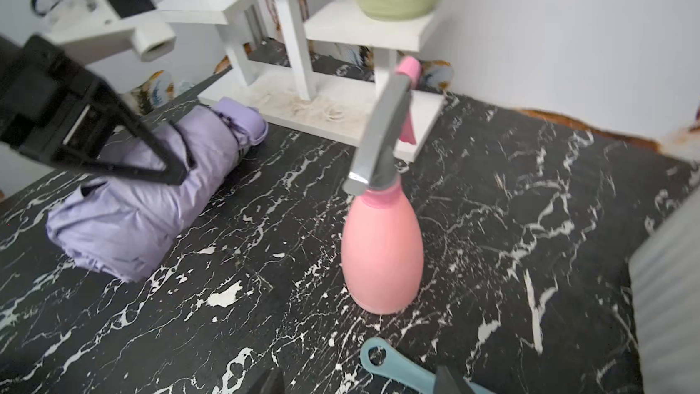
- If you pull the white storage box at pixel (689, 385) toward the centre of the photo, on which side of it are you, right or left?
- left
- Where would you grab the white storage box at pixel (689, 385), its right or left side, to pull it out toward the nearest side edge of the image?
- right
